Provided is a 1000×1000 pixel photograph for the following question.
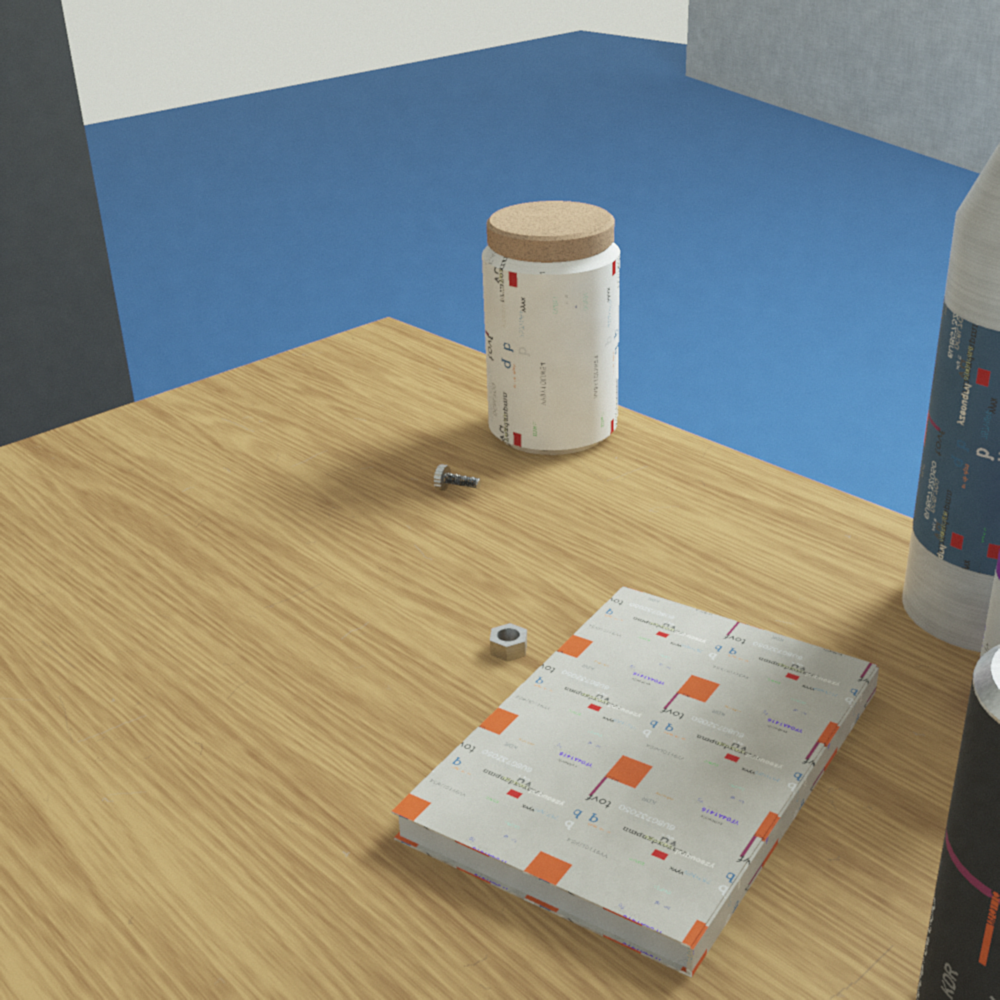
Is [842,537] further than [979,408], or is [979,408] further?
[842,537]

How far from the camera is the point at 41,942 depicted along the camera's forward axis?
44.7cm

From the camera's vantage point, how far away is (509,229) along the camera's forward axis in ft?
2.334

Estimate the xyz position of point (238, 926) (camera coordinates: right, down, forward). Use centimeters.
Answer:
(-9.1, 14.8, 45.0)

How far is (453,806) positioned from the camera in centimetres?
48.0

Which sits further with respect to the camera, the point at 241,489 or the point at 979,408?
the point at 241,489

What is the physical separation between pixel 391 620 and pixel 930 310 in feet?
8.372

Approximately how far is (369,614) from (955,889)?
0.322 metres

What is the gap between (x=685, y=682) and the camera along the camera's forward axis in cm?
54.2

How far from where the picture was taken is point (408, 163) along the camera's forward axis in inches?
165.95

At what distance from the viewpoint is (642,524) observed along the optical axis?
68.7cm

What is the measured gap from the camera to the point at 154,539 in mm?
690

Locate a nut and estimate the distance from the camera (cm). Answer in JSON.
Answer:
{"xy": [508, 642], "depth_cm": 58.1}

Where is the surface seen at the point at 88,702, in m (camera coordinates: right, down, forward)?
(-0.180, 0.089, 0.566)

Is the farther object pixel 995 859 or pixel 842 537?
pixel 842 537

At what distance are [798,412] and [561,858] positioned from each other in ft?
6.870

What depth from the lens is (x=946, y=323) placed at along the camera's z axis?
54.0 centimetres

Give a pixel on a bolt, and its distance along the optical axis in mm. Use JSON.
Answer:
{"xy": [449, 478], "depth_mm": 722}

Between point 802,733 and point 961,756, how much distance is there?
0.508 ft
